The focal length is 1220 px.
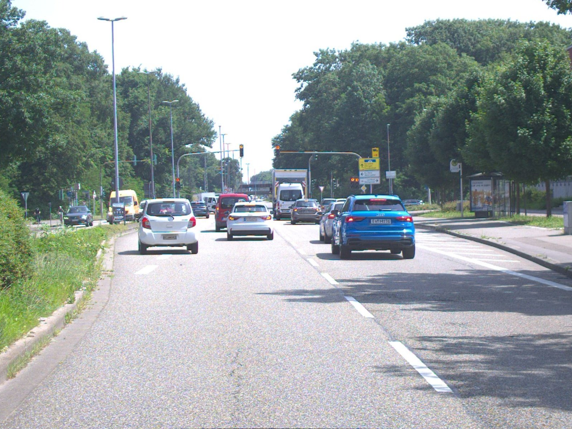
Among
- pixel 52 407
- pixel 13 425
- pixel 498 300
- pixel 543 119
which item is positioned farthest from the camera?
pixel 543 119

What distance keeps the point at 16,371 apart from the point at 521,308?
8.82 meters

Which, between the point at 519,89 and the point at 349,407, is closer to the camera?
the point at 349,407

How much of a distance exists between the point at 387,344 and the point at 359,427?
471 centimetres

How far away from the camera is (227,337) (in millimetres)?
13246

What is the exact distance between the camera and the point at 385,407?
28.8 feet

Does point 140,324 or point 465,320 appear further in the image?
point 465,320

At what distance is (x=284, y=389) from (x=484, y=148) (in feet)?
183

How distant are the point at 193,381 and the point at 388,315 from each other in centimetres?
622

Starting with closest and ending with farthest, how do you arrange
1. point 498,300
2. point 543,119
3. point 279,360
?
point 279,360 < point 498,300 < point 543,119

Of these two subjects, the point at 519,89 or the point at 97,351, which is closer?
the point at 97,351

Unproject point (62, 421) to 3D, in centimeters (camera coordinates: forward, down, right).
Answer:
(815, 137, -149)

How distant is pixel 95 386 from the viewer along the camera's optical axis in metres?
9.61

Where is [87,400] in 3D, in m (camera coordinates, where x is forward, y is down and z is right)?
(8.90, 1.34, -1.44)

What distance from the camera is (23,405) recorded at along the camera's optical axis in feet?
28.7

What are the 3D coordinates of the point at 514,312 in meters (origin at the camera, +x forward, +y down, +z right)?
(16.37, 1.30, 3.04)

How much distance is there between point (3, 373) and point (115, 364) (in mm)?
1793

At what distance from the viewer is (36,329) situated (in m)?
12.4

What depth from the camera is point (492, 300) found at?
18323mm

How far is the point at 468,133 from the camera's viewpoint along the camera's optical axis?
69.1 metres

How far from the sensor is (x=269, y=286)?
2052cm

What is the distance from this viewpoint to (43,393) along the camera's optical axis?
938cm

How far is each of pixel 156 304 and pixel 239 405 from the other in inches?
327
